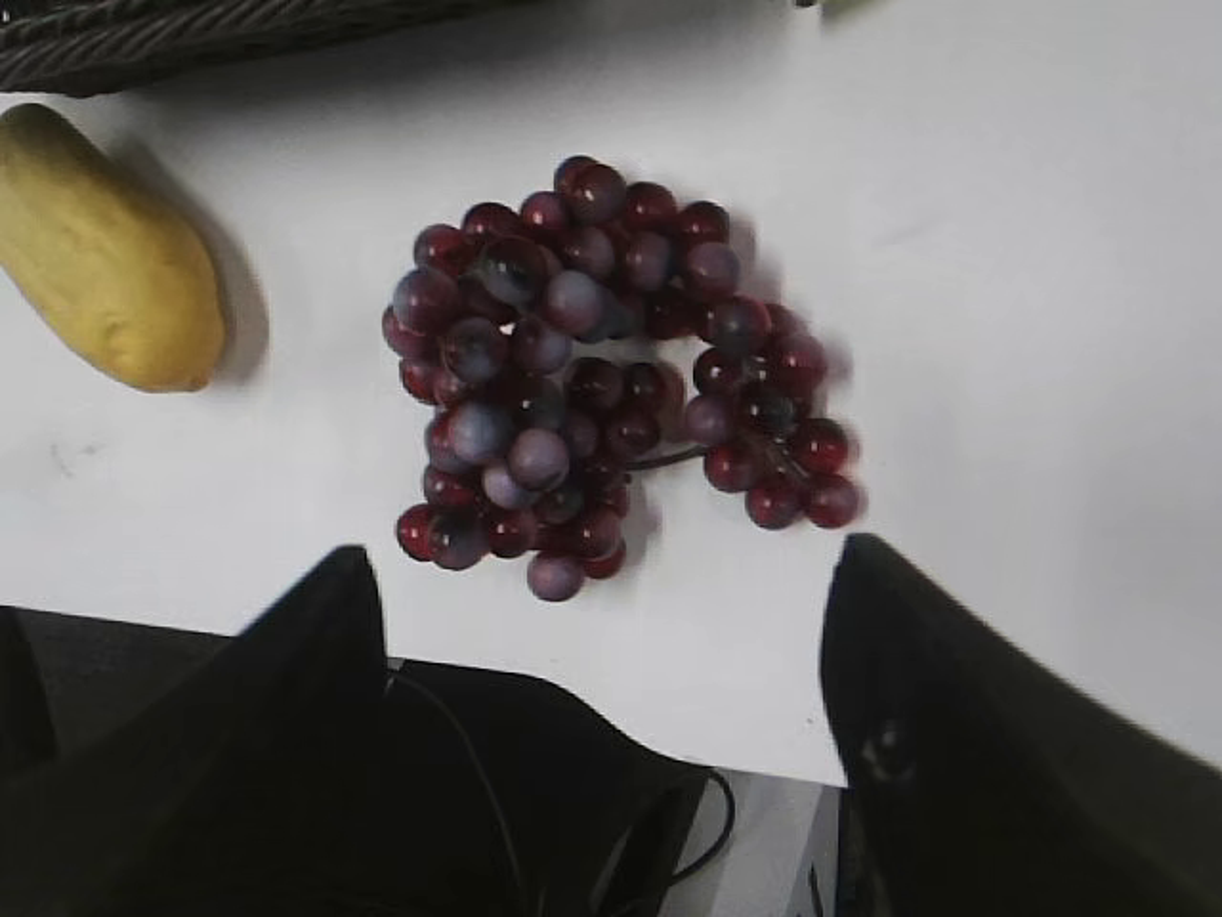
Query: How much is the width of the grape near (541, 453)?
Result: ~0.017 m
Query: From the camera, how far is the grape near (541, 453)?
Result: ~0.264 m
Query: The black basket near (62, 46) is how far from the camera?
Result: ~0.255 m
